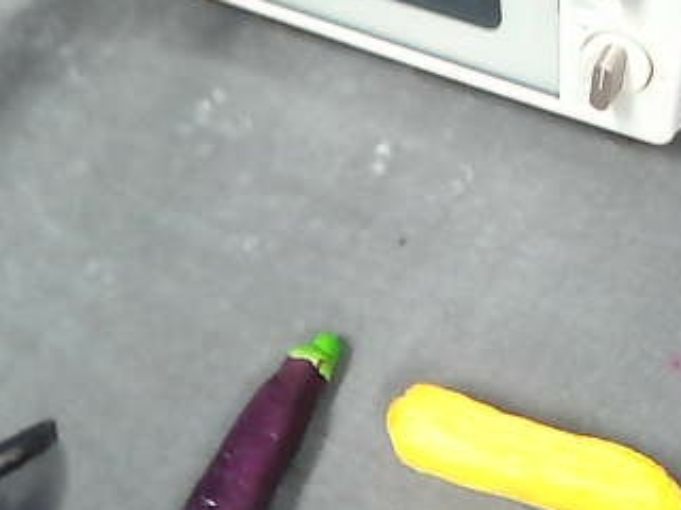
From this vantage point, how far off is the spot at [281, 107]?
about 59.7 centimetres
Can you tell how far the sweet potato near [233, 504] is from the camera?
about 42.1 centimetres
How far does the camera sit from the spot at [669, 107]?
about 47.4 centimetres
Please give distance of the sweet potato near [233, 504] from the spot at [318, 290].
about 13.6 centimetres
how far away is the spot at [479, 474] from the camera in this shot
about 41.6 centimetres
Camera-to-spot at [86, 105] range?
about 62.6 centimetres
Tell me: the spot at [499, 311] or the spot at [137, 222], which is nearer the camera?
the spot at [499, 311]
